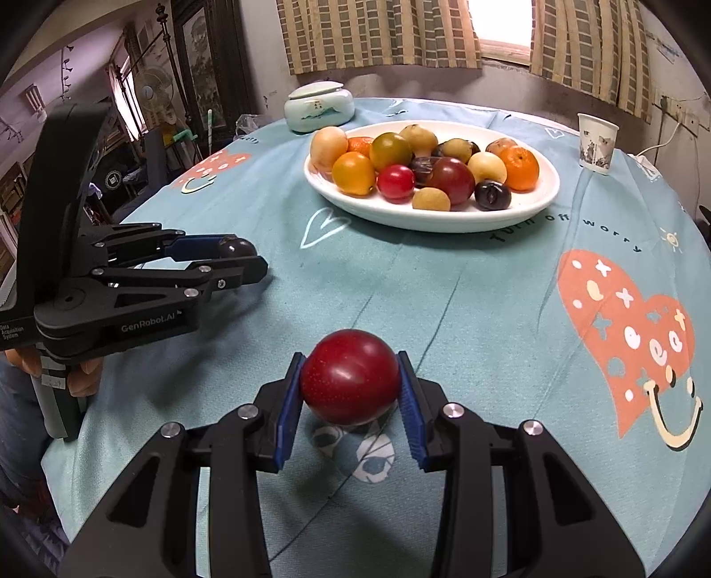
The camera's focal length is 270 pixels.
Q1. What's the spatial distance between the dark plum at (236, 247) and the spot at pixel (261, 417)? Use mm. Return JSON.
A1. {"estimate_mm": 122}

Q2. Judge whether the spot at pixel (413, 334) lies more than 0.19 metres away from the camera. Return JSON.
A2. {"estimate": false}

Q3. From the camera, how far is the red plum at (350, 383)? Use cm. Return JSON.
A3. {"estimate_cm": 9.3}

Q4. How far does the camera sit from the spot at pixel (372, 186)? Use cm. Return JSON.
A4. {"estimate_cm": 22.6}

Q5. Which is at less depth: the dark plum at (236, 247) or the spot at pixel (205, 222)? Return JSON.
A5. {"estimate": "dark plum at (236, 247)"}

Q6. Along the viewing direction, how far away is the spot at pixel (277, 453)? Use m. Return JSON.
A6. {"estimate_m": 0.065}

